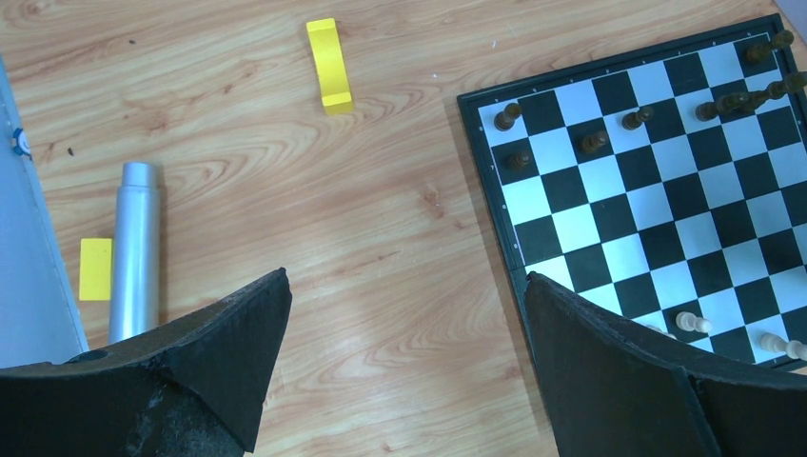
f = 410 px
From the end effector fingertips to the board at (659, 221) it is 31.0cm.
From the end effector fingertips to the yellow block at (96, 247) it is 31.1cm.
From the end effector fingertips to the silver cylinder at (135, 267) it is 28.0cm.
